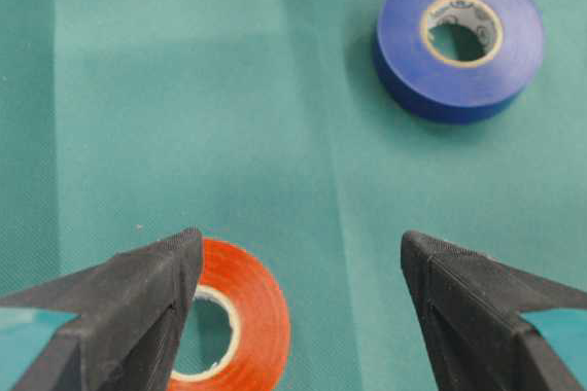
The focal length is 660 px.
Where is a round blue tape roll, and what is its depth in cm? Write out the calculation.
Location: (443, 90)
Endpoints: (376, 50), (543, 50)
Apparent size = 543 − 376 = 167 px
Actual size ≈ 7.5 cm
Distance from the camera = focal length × actual size / apparent size = 660 × 7.5 / 167 = 29.6 cm
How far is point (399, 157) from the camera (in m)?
0.294
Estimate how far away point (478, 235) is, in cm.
28.4
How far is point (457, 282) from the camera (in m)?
0.118
